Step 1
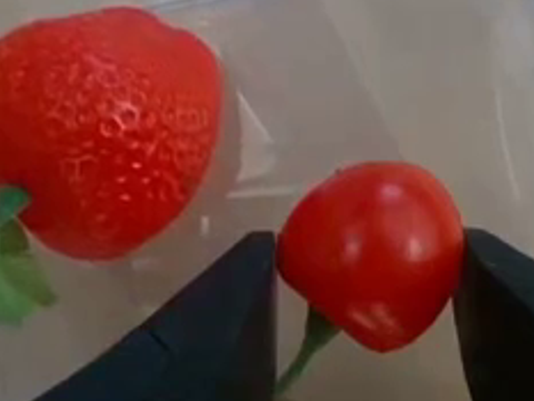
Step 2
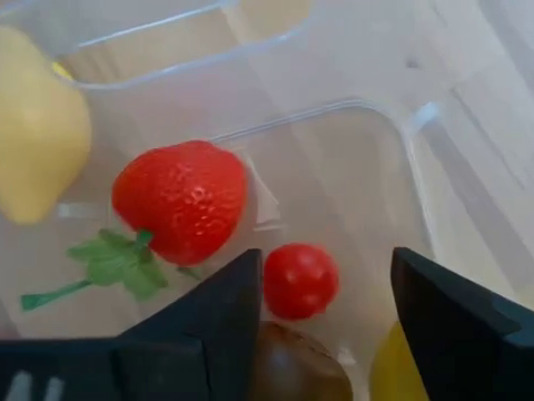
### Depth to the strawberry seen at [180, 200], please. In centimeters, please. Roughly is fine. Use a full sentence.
From the lens, the strawberry seen at [180, 200] is about 11 cm away.

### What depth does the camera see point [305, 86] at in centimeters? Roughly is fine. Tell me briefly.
The depth of point [305, 86] is 14 cm.

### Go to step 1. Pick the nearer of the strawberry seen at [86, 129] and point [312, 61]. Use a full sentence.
For the strawberry seen at [86, 129] versus point [312, 61], closer to the camera is the strawberry seen at [86, 129].

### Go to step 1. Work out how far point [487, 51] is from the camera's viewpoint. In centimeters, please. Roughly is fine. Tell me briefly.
From the lens, point [487, 51] is about 14 cm away.

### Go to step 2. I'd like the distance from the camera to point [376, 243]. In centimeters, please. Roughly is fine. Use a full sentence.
Seen from the camera, point [376, 243] lies at a depth of 14 cm.

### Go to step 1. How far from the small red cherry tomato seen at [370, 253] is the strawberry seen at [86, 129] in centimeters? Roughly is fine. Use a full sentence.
Taking depth into account, the strawberry seen at [86, 129] and the small red cherry tomato seen at [370, 253] are 5 cm apart.

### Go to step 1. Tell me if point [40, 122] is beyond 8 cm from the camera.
Yep

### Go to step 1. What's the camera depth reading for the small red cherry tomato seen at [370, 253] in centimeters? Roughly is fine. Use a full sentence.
The small red cherry tomato seen at [370, 253] lies at roughly 10 cm from the camera.

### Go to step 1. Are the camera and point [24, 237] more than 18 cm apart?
Nope

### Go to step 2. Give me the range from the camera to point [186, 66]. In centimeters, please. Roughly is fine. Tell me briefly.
Point [186, 66] has a depth from the camera of 14 cm.

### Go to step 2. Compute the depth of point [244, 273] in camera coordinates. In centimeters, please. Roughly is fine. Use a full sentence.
The estimated depth of point [244, 273] from the camera is 9 cm.

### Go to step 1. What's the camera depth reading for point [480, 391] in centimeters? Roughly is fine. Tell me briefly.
Point [480, 391] sits 9 cm from the camera.

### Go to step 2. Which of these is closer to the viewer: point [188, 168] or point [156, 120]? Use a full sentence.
Out of point [188, 168] and point [156, 120], closest to the camera is point [188, 168].

